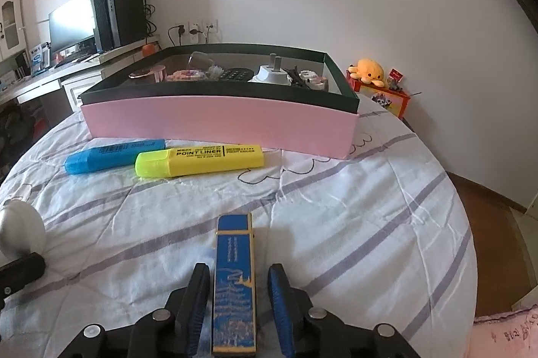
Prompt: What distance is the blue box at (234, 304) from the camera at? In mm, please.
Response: 100 mm.

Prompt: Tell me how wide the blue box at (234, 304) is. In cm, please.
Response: I'd estimate 1.9 cm.

